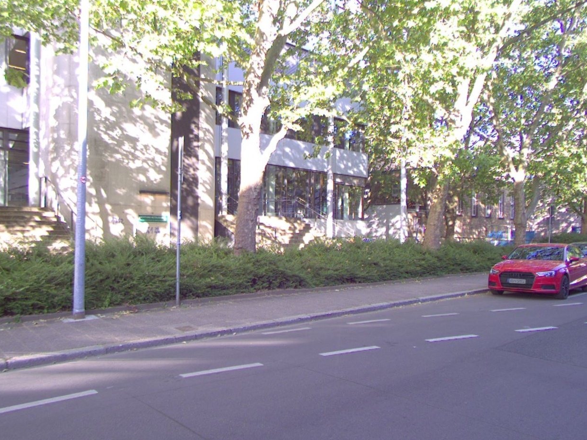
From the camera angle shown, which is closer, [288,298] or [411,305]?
[288,298]

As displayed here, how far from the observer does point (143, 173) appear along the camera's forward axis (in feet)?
56.8

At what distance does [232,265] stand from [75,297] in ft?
12.5

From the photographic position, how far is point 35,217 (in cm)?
1465

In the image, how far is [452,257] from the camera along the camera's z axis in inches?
680

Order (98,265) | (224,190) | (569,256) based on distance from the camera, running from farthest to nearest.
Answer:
(224,190), (569,256), (98,265)

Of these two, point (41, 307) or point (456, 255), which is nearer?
point (41, 307)

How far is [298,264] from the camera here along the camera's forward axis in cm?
1236

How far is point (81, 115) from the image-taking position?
25.1 feet

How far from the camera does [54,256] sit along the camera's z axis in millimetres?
8778

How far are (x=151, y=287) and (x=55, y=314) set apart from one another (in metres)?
1.87

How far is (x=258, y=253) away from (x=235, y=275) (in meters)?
1.04

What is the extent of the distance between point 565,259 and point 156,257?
34.6 feet

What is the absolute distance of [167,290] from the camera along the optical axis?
29.9ft

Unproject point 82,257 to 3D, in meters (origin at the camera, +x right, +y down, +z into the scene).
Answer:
(-4.06, 0.69, 8.73)

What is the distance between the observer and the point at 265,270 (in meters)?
10.9

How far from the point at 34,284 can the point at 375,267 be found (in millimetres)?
9609

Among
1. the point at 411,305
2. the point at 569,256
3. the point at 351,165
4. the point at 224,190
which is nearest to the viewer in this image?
the point at 411,305

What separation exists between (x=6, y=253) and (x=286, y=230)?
14324 mm

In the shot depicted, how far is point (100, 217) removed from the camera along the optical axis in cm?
1612

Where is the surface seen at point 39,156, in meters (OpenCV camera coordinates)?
(-9.36, -2.27, 16.64)

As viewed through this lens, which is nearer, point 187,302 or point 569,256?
point 187,302

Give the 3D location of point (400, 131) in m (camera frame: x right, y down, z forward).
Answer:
(3.70, -2.97, 17.19)
